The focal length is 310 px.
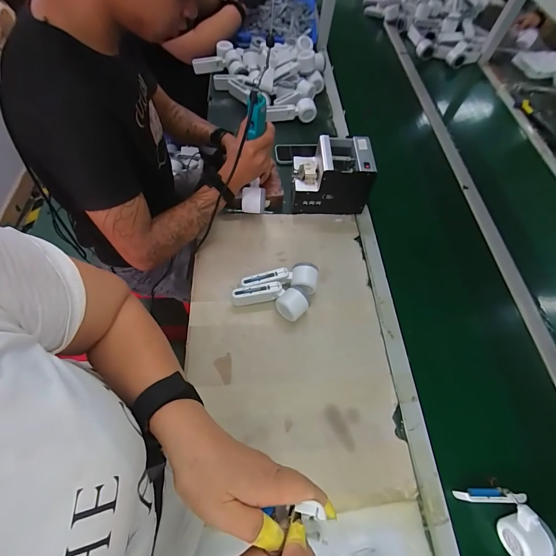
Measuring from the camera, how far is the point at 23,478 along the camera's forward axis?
0.555 feet

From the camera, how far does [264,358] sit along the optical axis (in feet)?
2.061

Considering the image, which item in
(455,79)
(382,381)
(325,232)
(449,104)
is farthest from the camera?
(449,104)

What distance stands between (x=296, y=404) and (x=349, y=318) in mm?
208

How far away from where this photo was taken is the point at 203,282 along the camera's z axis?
2.255 ft

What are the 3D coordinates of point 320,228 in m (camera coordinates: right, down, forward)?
(0.105, -0.124, 0.783)

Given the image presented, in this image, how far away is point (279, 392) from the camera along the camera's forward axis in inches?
23.53

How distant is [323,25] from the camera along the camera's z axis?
122.2cm

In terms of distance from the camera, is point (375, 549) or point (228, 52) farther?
point (228, 52)

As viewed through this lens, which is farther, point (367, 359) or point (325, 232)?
point (325, 232)

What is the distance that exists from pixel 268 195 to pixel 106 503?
682mm

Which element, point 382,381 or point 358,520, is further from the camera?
point 382,381

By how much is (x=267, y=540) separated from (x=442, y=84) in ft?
4.917

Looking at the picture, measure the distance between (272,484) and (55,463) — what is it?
0.155 metres

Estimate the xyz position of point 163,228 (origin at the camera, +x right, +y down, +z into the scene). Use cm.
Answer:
(-22.4, -9.6, 61.5)

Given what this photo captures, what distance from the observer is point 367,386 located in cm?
60.8

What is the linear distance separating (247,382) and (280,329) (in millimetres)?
124

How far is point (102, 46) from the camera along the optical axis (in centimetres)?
50.6

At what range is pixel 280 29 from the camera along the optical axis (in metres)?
1.102

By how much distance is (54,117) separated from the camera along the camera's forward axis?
465 mm

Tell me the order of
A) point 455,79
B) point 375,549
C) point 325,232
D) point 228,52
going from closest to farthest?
point 375,549 < point 325,232 < point 228,52 < point 455,79

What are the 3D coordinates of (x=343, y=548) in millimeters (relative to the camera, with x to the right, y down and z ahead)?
(99, 413, 479)

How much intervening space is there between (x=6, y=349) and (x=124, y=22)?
54.6 centimetres
